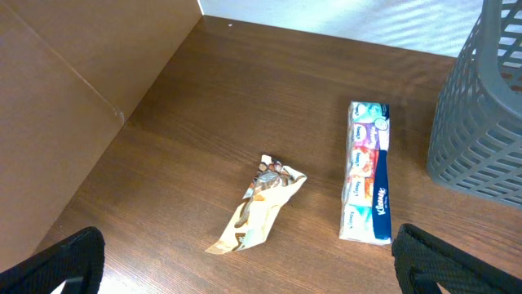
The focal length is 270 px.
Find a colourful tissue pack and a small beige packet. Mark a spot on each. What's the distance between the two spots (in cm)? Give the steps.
Colourful tissue pack: pixel (364, 216), depth: about 43.1 cm
Small beige packet: pixel (278, 180), depth: about 48.1 cm
Offset across the image: about 14.8 cm
Depth offset = 48.1 - 43.1 = 5.0 cm
Total distance = sqrt(offset across the image^2 + depth offset^2) = sqrt(14.8^2 + 5.0^2) = 15.6 cm
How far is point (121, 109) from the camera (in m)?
0.643
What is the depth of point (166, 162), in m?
0.597
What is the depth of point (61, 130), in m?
0.521
